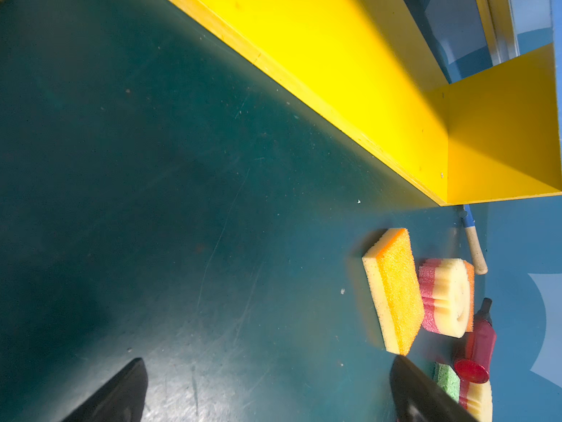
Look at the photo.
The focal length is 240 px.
If the orange sponge at (387, 260) were reflected across the gripper in the camera view, which side of the gripper would it end up on, left or right?
Answer: Left.
Between saying the green sponge at (447, 380) is on the photo's right and saying it is on the photo's left, which is accurate, the first or the second?
Answer: The first.
Would lifting the green sponge at (447, 380) straight up in the picture leave it on the left side of the image?
Answer: No.
